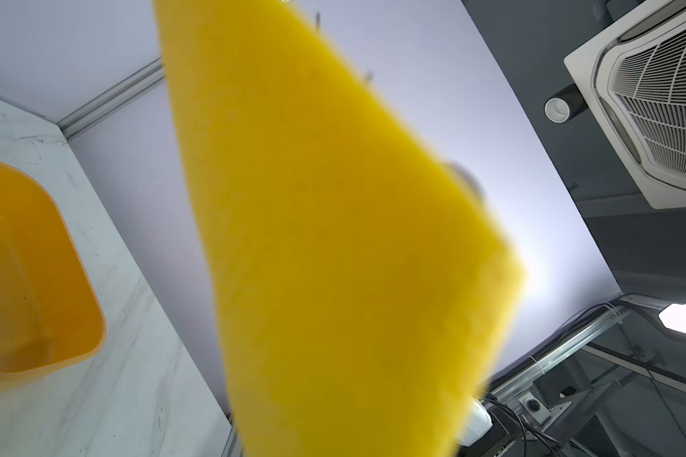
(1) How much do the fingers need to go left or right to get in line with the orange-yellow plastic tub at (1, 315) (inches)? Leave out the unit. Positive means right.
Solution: -13.5
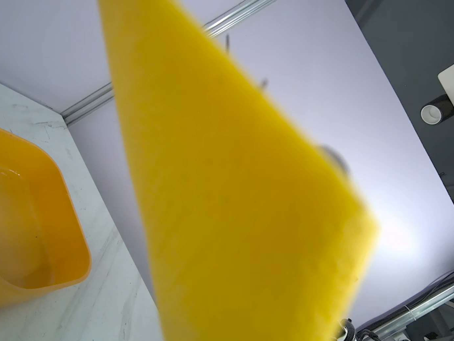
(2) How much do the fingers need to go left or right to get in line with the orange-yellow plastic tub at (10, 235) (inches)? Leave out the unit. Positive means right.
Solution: -12.7
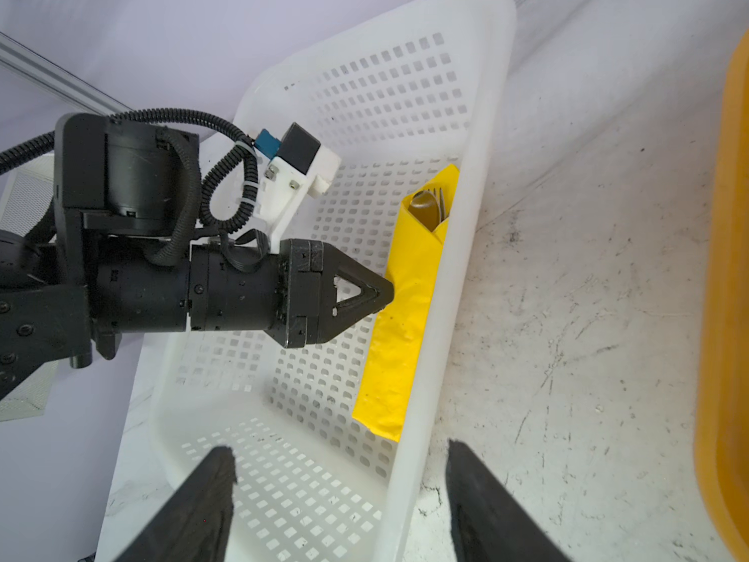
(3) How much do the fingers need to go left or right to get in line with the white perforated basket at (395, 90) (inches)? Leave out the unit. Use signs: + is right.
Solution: +2.1
